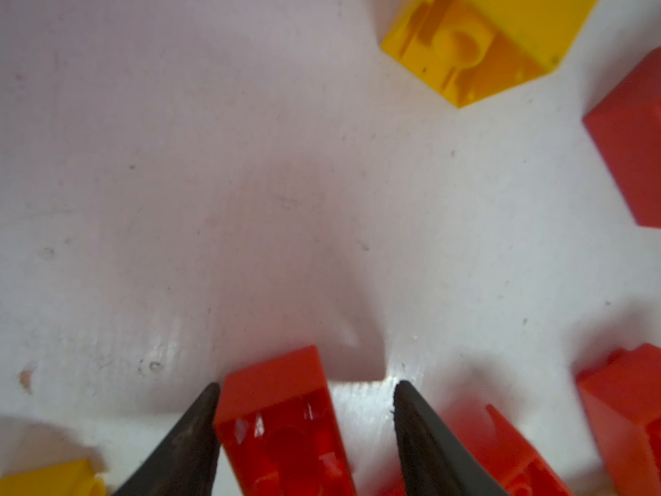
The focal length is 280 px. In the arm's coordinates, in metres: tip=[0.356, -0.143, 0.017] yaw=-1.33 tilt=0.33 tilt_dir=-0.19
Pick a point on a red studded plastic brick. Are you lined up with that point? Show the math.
Red studded plastic brick: at (275, 426)
Spot straight below the gripper: (303, 400)
Error right in the image ≈ -0.011 m
Error up in the image ≈ 0.006 m (measured parallel to the ground, though from here the point appears below the landing spot)
Image right, in the arm's axes = (cos(yaw), sin(yaw)) = (cos(-1.33), sin(-1.33)) = (0.238, -0.971)
Image up, in the arm's axes = (-sin(yaw), cos(yaw)) = (0.971, 0.238)
Move = error right × image right + error up × image up = -0.011 × (0.238, -0.971) + 0.006 × (0.971, 0.238) = (0.003, 0.012) m
Target = tip + move = (0.356, -0.143) + (0.003, 0.012) = (0.359, -0.131) m
Distance to move = √(0.003² + 0.012²) = 0.012 m
Lined up (within 0.02 m)? 0.012 < 0.02, so yes
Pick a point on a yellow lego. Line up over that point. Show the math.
Yellow lego: at (476, 47)
Spot straight below the gripper: (303, 400)
Error right in the image ≈ 0.039 m
Error up in the image ≈ 0.097 m
Image right, in the arm's axes = (cos(yaw), sin(yaw)) = (cos(-1.33), sin(-1.33)) = (0.238, -0.971)
Image up, in the arm's axes = (-sin(yaw), cos(yaw)) = (0.971, 0.238)
Move = error right × image right + error up × image up = 0.039 × (0.238, -0.971) + 0.097 × (0.971, 0.238) = (0.103, -0.015) m
Target = tip + move = (0.356, -0.143) + (0.103, -0.015) = (0.459, -0.158) m
Distance to move = √(0.103² + (-0.015)²) = 0.104 m
Already lined up (within 0.02 m)? 0.104 ≥ 0.02, so no
